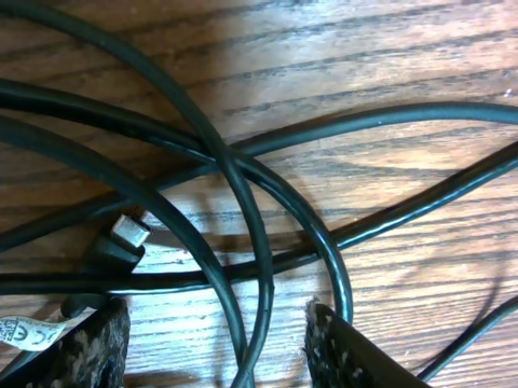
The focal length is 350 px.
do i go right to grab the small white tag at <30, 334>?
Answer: no
